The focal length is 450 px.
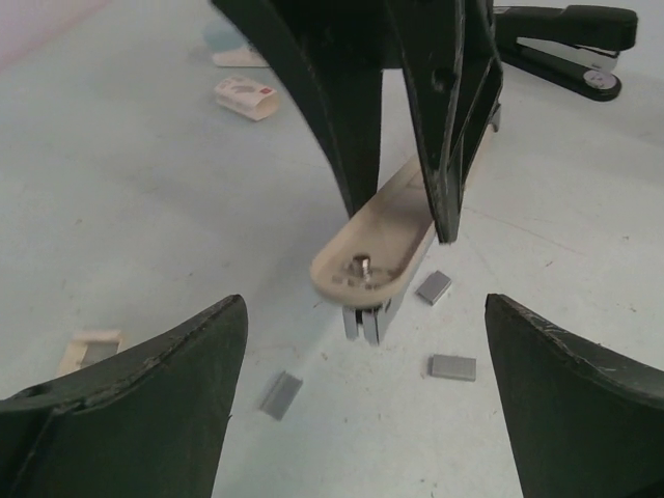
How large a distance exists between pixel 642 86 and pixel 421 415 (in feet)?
1.225

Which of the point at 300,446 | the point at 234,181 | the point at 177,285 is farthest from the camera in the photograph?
the point at 234,181

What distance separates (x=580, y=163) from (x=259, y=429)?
0.315 metres

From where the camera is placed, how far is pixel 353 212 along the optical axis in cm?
20.3

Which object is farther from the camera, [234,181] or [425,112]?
[234,181]

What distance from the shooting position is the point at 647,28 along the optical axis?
44.3 centimetres

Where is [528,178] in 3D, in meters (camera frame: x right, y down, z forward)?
(0.159, -0.056, 0.347)

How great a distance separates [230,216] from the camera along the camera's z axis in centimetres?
35.8

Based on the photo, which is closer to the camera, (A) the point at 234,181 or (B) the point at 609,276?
(B) the point at 609,276

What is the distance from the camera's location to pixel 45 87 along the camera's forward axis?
48.6cm

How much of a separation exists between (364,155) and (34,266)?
0.939 feet

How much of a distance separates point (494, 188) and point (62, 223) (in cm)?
34.6

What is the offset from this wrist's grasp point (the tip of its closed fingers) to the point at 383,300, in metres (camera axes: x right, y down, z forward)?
(0.007, 0.000, 0.007)

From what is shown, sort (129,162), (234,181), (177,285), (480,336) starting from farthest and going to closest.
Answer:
(129,162), (234,181), (177,285), (480,336)

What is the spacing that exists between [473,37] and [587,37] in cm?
28.3

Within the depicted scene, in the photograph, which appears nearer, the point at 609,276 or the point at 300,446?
the point at 300,446

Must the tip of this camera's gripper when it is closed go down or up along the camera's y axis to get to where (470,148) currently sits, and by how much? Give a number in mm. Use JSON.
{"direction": "up", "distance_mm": 62}

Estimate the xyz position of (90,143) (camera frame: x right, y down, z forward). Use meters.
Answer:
(-0.220, -0.096, 0.426)

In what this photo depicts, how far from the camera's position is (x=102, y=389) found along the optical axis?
0.250ft

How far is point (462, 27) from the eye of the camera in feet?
0.426

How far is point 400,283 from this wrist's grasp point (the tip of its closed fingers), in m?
0.019

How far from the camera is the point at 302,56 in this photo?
0.158 m

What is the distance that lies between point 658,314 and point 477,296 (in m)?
0.117

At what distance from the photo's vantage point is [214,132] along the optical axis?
41.7cm

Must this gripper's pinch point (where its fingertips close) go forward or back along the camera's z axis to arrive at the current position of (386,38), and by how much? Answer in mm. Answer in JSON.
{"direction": "forward", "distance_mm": 30}

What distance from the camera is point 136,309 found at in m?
0.320

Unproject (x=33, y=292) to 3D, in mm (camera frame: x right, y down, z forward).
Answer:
(-214, 31, 339)
